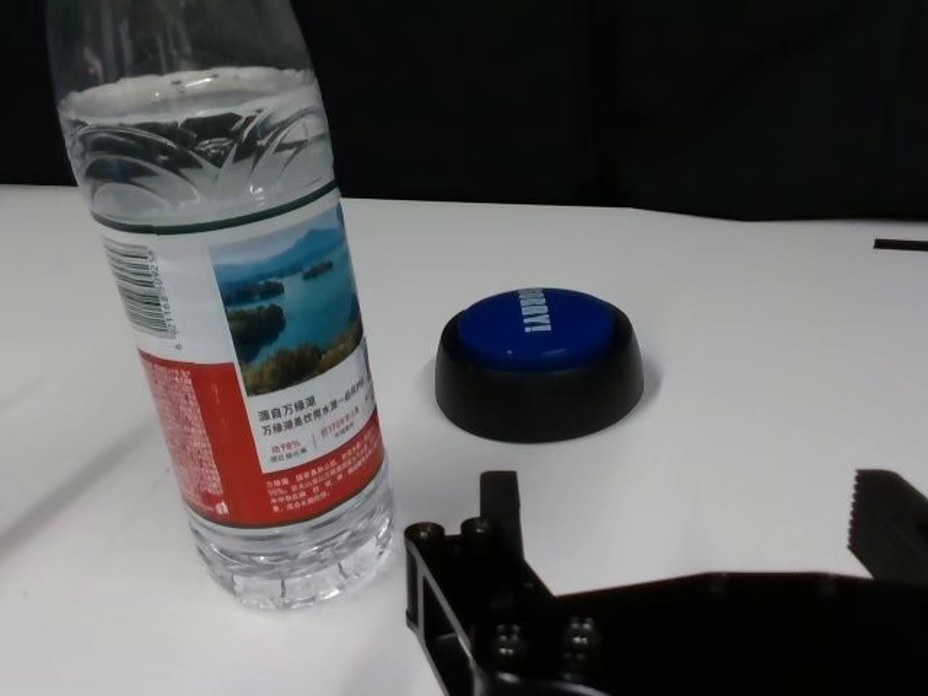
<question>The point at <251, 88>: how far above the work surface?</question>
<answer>153 mm</answer>
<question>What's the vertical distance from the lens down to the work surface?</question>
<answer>187 mm</answer>
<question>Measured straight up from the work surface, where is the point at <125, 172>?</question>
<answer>140 mm</answer>
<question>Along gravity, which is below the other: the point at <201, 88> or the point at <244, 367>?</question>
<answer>the point at <244, 367></answer>
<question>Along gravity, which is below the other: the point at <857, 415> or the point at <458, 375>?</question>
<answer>the point at <857, 415></answer>
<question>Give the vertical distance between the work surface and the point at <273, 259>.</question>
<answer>114 mm</answer>
